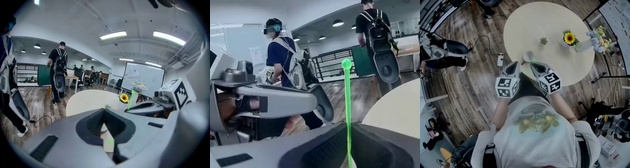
How far is pixel [350, 2] from me, looking through this camera?

about 226 cm

What's the camera depth reading for pixel [352, 101]?

about 198 cm

how far is it pixel [321, 10] to pixel [350, 2]

about 89 cm

